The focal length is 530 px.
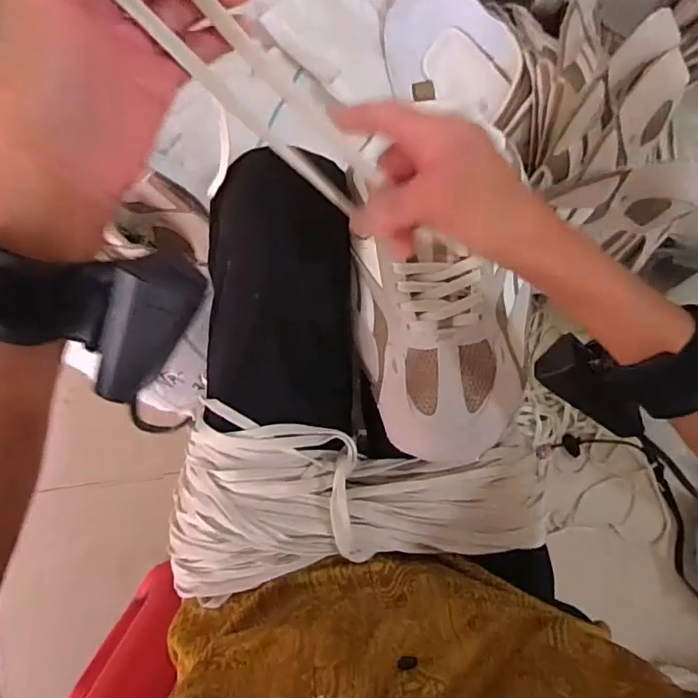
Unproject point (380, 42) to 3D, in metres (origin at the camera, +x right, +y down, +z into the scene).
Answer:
(0.046, -0.442, 0.763)

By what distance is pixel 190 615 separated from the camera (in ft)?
1.319

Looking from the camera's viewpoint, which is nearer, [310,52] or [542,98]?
[542,98]

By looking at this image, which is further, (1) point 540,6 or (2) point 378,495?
(1) point 540,6

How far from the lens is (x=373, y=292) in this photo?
1.310 ft

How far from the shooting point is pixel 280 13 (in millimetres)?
715

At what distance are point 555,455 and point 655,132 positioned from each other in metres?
0.437

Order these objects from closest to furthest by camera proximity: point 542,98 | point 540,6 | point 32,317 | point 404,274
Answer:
point 32,317 → point 404,274 → point 542,98 → point 540,6

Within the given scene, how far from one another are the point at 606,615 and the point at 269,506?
0.667 meters

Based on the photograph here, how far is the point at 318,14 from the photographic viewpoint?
723 millimetres

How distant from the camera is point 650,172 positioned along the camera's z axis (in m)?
0.588

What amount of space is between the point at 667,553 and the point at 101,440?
2.772 feet

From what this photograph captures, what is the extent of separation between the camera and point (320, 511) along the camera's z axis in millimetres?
397

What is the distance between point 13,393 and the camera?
21.7cm

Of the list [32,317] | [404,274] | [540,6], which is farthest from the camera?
[540,6]

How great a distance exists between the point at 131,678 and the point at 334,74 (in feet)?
2.520

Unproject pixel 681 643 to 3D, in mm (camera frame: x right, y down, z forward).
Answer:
(481, 426, 763)

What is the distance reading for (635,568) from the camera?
0.794 metres

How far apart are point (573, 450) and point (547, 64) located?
51.4 centimetres

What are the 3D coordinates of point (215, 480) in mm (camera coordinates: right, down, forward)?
(-100, 99, 396)

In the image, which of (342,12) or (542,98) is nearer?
(542,98)

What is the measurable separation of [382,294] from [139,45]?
221mm

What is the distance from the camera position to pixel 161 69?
0.236m
